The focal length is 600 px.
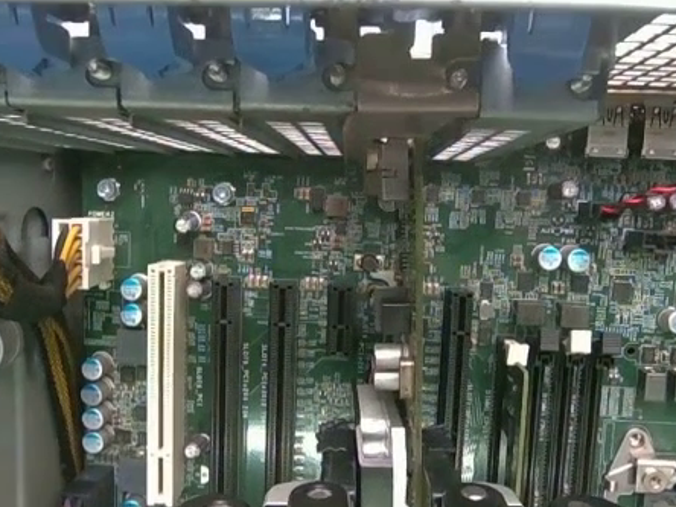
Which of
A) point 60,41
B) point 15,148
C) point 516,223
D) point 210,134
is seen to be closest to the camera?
point 60,41

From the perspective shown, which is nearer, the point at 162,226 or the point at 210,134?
the point at 210,134

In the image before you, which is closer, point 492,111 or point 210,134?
point 492,111

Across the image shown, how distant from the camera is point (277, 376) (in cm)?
21.7

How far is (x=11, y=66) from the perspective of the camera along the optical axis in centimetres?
9.7

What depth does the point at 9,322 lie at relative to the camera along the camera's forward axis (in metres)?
0.178

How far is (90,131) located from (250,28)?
2.93 inches

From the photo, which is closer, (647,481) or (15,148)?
(15,148)

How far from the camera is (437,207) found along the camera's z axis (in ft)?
0.689

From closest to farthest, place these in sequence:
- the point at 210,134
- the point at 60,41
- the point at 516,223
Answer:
the point at 60,41 → the point at 210,134 → the point at 516,223

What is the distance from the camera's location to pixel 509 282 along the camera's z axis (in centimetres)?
21.0

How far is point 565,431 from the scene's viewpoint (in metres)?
0.211

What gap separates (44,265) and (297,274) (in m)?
0.087

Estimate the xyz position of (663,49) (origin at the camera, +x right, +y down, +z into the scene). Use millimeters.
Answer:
(71, -45, 129)

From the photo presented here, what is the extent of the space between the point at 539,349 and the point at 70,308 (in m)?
0.161

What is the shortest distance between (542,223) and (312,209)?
8.1cm

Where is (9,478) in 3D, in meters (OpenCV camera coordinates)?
(-0.106, 0.073, 0.193)

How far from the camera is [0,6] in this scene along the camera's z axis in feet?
0.290

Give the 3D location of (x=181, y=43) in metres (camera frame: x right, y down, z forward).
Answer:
(-0.024, -0.033, 0.094)

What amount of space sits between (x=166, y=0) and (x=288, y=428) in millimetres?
180

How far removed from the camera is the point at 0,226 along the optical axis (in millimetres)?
183

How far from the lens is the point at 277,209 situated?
0.213 metres

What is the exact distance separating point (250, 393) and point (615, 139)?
0.499ft
